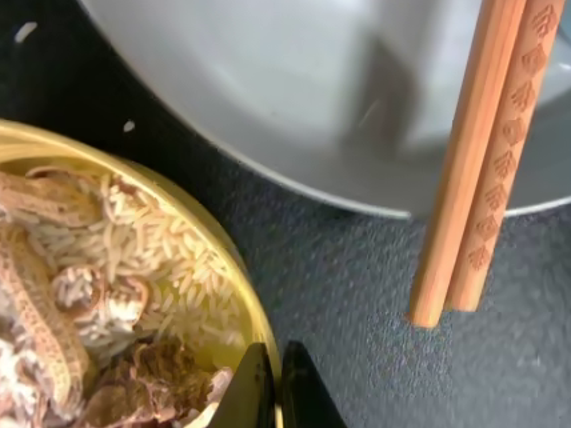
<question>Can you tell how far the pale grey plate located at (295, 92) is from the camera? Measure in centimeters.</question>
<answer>The camera is 11.4 centimeters from the pale grey plate located at (295, 92).</answer>
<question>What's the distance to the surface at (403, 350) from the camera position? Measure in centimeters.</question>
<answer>It's about 13.8 centimeters away.</answer>
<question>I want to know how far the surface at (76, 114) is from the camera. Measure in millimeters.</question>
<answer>115 millimeters or so.</answer>
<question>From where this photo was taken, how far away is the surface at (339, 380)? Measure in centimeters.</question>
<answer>It's about 14.1 centimeters away.</answer>
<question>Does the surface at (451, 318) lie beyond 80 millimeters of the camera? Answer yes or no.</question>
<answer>Yes</answer>
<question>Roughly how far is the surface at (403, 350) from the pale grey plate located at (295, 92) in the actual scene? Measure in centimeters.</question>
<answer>Approximately 8.6 centimeters.</answer>
